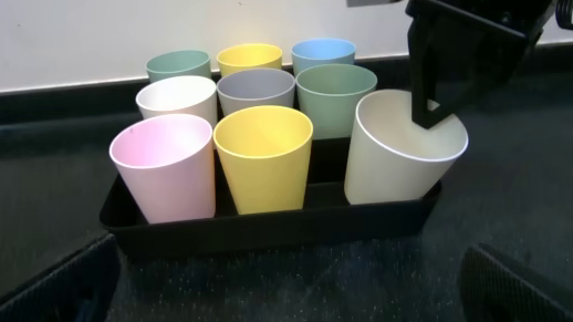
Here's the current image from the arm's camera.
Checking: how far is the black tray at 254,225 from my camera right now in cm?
28.4 cm
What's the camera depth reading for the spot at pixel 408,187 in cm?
27.0 cm
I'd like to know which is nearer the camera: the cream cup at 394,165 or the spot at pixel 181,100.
the cream cup at 394,165
